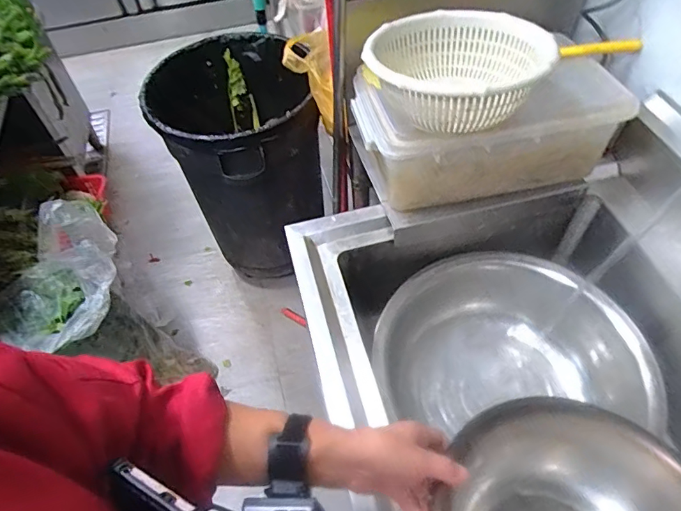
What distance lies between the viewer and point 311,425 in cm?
44.6

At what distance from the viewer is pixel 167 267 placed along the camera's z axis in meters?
1.889

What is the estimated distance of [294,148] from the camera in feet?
4.414

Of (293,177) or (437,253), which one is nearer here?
(437,253)

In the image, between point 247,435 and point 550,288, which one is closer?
point 247,435

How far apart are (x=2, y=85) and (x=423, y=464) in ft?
4.336

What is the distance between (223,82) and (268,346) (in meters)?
0.887

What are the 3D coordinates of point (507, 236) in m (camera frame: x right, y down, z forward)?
(0.342, -0.040, 0.983)

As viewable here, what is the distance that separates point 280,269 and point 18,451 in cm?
148.8

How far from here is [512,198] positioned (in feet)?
2.929

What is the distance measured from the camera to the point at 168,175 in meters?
2.175

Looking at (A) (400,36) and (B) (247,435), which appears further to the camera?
(A) (400,36)

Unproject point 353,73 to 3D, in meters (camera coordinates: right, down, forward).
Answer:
(0.027, -0.371, 0.978)

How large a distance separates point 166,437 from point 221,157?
0.926 metres

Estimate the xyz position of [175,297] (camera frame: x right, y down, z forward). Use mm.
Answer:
(-624, 161, 1816)

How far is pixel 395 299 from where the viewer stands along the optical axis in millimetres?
924

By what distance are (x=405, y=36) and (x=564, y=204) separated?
1.443 ft

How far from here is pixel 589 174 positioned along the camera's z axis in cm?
93.7

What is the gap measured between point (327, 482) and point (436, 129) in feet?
1.701

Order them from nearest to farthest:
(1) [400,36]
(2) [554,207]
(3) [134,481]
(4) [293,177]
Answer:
(3) [134,481] → (1) [400,36] → (2) [554,207] → (4) [293,177]

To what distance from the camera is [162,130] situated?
120.7 centimetres

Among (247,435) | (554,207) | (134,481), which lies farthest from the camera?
(554,207)

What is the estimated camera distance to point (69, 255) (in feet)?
3.803
